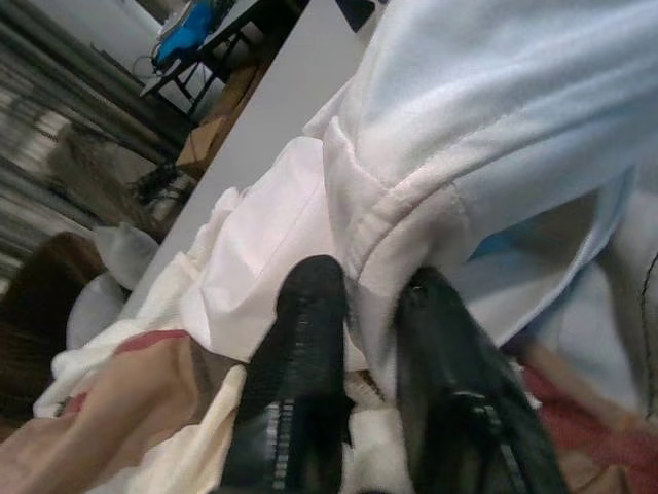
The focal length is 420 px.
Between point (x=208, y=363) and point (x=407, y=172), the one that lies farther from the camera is point (x=208, y=363).
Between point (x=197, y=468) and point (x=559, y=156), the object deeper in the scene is point (x=197, y=468).
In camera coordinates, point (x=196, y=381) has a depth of 22 cm.
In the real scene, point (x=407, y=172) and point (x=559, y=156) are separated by 3 cm, point to point.
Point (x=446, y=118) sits 8 cm from the camera.
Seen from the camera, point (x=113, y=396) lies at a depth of 20 cm.
